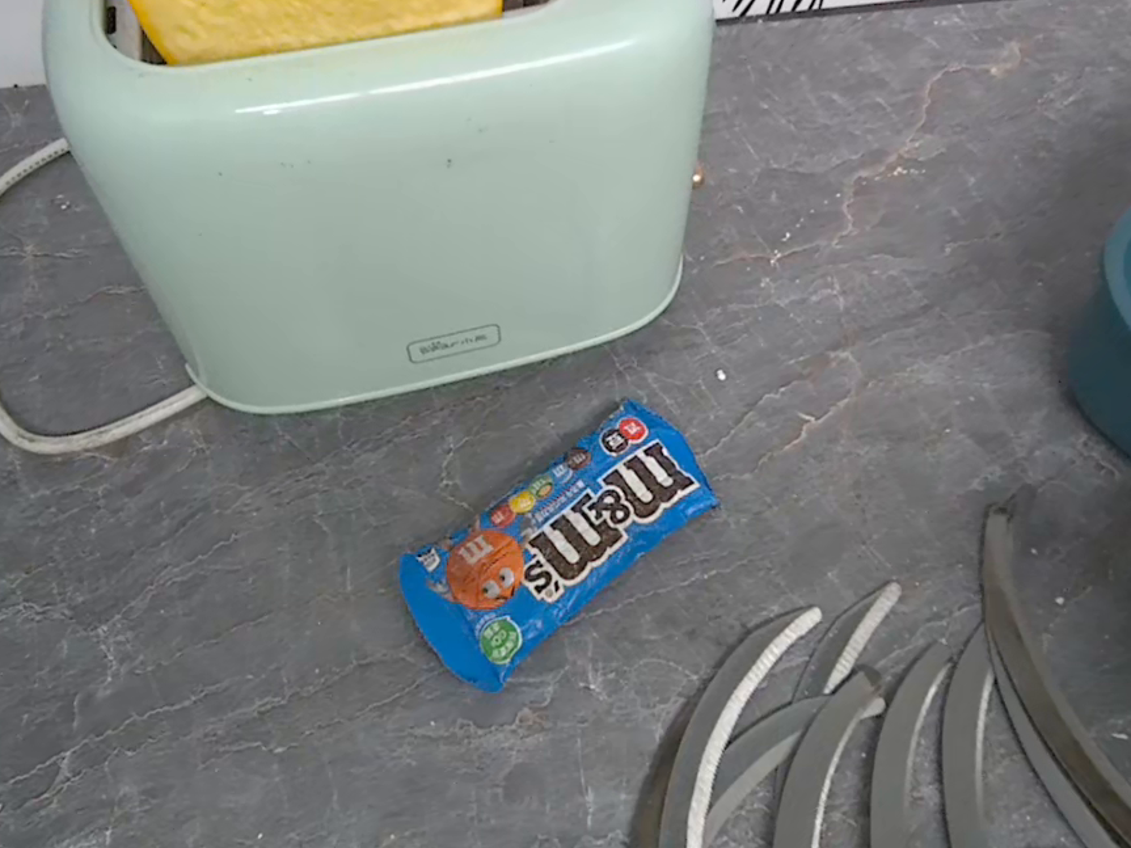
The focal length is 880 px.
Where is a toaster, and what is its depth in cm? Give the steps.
Position in the image: (401, 211)
Edges: (84, 176), (707, 73)
Apparent size = √((707 − 84)² + (176 − 73)²) = 631 px
Real size ≈ 20.6 cm
Distance = focal length × real size ÷ apparent size = 880 × 20.6 ÷ 631 = 28.7 cm
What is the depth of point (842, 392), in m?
0.408
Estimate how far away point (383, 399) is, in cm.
39.7
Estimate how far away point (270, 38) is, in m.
0.272
